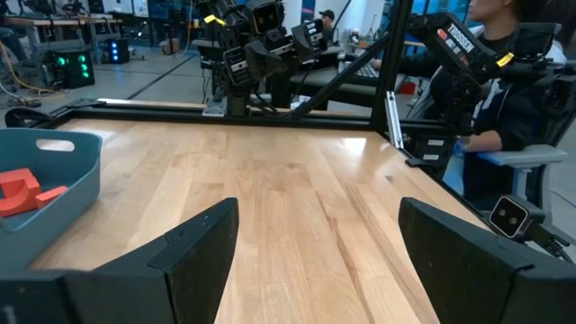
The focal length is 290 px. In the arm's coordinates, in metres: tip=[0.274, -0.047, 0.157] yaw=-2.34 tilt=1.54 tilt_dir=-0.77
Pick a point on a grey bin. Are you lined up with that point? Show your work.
Grey bin: at (60, 167)
Spot straight below the gripper: below the image
Offset right in the image ≈ -0.309 m
Offset up in the image ≈ 0.260 m
Image right, in the arm's axes = (cos(yaw), sin(yaw)) = (cos(-2.34), sin(-2.34)) = (-0.696, -0.718)
Image up, in the arm's axes = (-sin(yaw), cos(yaw)) = (0.718, -0.696)
Move = offset right · image right + offset up · image up = -0.309 · (-0.696, -0.718) + 0.260 · (0.718, -0.696) = (0.402, 0.041) m
New position = tip + move = (0.274, -0.047) + (0.402, 0.041) = (0.676, -0.006) m
Distance to move = √(0.402² + 0.041²) = 0.404 m
Lined up (within 0.02 m)? 0.404 ≥ 0.02, so no
